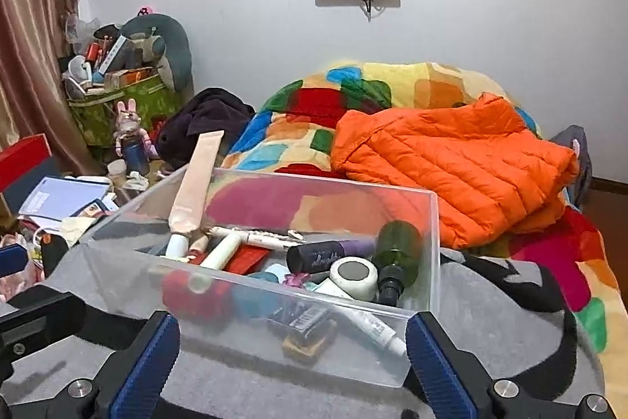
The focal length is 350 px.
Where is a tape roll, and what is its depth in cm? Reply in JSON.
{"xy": [352, 274], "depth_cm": 27.7}
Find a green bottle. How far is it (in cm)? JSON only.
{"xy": [399, 243], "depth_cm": 28.2}
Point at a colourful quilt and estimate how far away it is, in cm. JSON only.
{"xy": [289, 136], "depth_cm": 82.2}
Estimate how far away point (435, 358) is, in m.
0.090
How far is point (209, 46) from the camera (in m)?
1.744
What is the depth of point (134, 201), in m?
0.295
